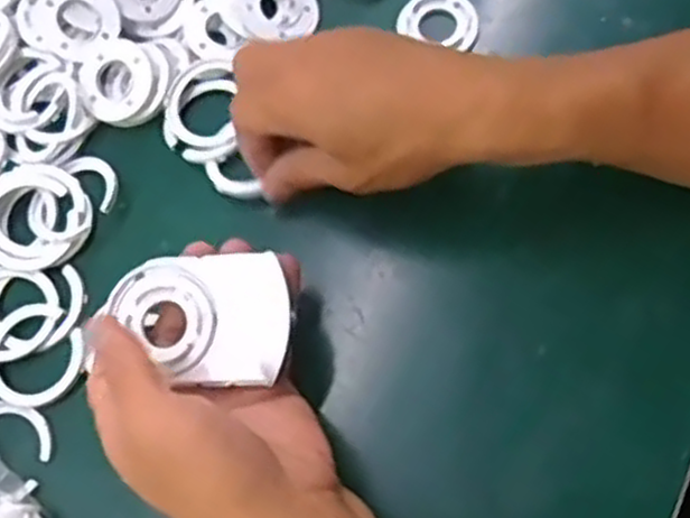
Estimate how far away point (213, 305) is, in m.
0.363
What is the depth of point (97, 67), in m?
0.445
